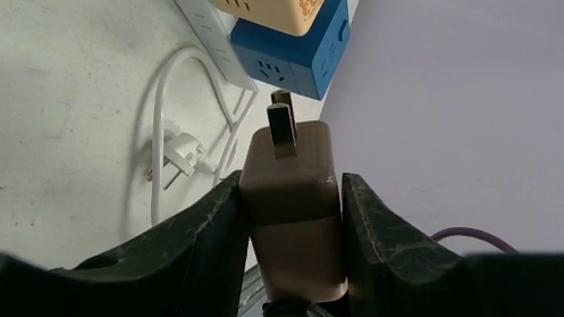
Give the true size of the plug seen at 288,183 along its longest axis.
2.5 inches
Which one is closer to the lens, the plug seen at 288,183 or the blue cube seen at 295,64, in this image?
The plug
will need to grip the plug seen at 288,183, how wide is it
1.0 inches
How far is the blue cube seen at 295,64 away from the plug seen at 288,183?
6.8 inches
